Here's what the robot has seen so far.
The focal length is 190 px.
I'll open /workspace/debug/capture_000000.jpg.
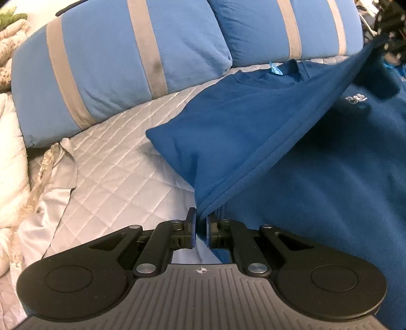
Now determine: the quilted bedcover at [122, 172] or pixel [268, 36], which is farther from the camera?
Farther: pixel [268, 36]
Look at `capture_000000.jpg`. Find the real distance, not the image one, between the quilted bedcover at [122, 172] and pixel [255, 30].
Best guess: 0.451 meters.
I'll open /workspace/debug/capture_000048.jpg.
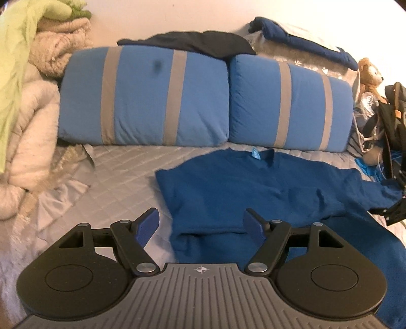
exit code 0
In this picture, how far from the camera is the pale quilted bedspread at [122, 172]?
Estimated at 0.479 meters.
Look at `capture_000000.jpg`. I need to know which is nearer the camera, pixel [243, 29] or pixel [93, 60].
Pixel [93, 60] is nearer.
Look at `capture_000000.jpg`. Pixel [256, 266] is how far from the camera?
That's 0.061 meters.
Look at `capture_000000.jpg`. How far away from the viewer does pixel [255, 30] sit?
Approximately 0.367 meters.
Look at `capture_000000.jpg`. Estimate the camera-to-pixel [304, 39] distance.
Maybe 0.378 meters.
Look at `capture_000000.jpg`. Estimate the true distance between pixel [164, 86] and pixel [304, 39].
I'd say 0.417 meters.
